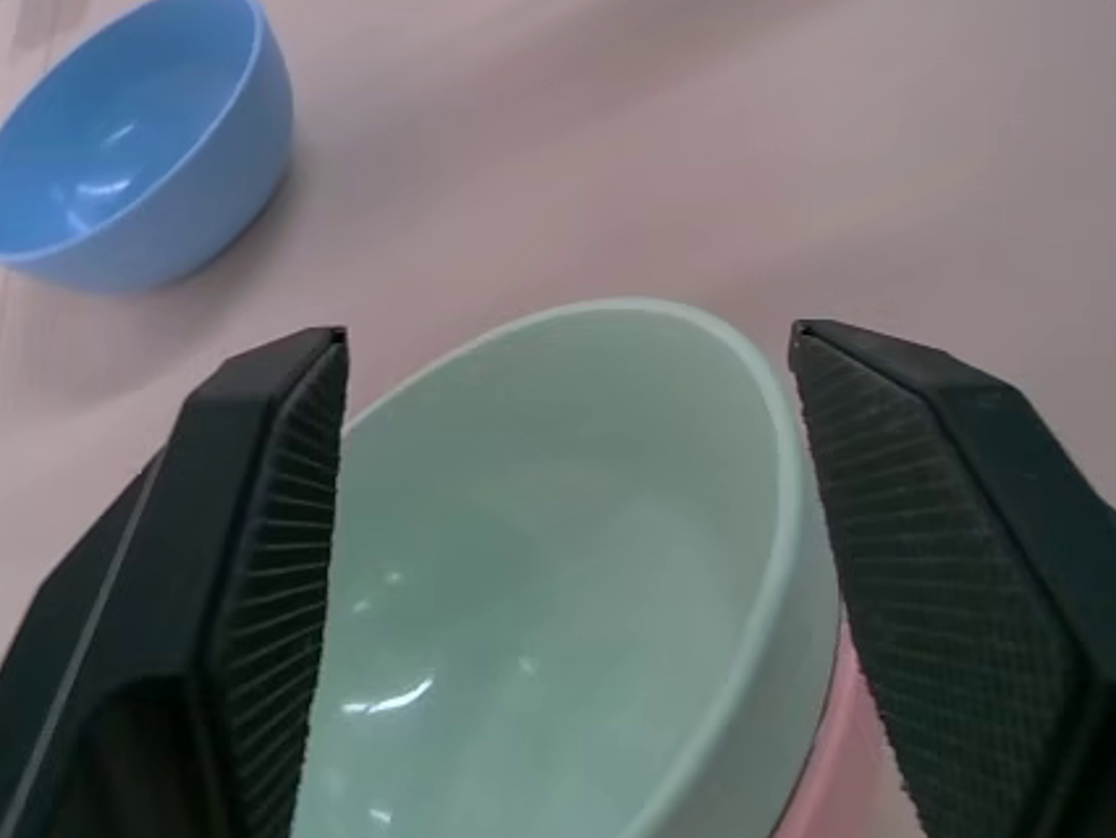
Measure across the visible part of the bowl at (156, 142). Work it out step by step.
Real size ≈ 11.7 cm
Endpoints: (9, 267), (275, 42)
Apparent size = √((275 - 9)² + (267 - 42)²) = 348 px
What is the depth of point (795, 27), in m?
0.32
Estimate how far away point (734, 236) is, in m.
0.28
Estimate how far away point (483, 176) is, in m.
0.34
